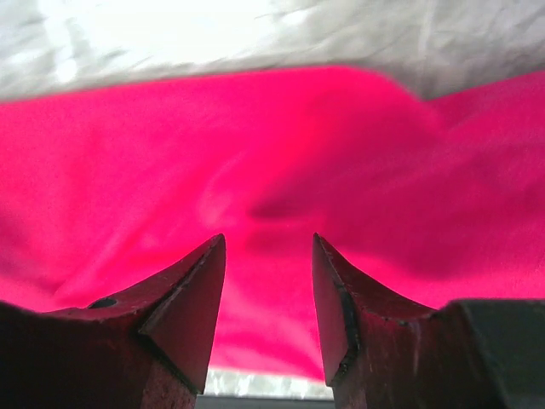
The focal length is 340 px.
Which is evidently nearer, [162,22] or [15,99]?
[162,22]

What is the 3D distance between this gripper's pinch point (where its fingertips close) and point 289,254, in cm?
2.6

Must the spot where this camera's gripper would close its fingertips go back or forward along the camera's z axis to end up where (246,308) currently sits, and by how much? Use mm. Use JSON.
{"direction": "forward", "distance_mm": 47}

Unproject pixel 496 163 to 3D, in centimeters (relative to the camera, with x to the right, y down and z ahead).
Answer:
(8.2, -1.5, 12.6)

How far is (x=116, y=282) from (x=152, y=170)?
0.087 metres

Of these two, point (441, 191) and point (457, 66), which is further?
point (441, 191)

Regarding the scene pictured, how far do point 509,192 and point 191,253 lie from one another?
0.410 feet

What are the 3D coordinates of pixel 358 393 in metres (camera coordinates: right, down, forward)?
(0.017, 0.040, 0.070)

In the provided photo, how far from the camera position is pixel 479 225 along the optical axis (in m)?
0.140

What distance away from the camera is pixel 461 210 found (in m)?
0.139

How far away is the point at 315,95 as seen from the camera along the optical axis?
0.407 ft

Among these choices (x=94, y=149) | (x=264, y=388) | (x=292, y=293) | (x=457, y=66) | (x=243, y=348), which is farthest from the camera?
(x=264, y=388)

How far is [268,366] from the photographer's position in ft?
0.724

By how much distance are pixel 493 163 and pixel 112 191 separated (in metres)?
0.170

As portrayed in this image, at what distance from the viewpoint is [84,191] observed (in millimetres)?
171

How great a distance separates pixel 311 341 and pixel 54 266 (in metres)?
0.169

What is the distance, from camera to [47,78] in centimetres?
14.7

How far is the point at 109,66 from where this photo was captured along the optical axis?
13.8 centimetres

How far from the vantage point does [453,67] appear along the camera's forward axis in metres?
0.113

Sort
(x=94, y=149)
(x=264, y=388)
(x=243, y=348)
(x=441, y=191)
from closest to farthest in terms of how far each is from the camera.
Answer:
(x=441, y=191), (x=94, y=149), (x=243, y=348), (x=264, y=388)

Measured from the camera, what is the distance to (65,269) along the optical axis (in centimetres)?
21.1

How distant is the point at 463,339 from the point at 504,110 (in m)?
0.111

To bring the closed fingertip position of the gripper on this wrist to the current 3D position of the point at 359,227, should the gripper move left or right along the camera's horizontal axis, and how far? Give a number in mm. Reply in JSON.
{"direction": "right", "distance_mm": 43}

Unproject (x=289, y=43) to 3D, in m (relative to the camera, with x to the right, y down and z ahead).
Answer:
(0.003, -0.057, 0.120)

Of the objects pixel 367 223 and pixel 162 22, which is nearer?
pixel 162 22

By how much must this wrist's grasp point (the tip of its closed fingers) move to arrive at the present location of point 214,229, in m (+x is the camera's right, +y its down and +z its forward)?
(-0.028, -0.005, 0.021)

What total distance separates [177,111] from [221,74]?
25 mm
